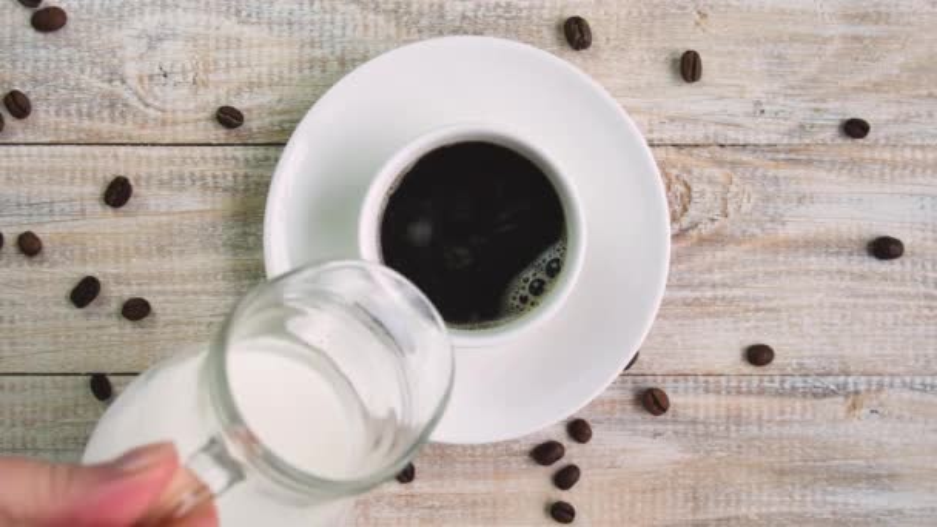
Prompt: Let's figure out how wide the white coffee cup is. I need it in cm. Format: JSON
Response: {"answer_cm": 7.8}

Prompt: need width of the white saucer
I need it in cm. Format: JSON
Response: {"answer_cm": 14.5}

Prompt: How wide does the hand have to open to take the black coffee (cm)? Format: JSON
Response: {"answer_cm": 6.8}

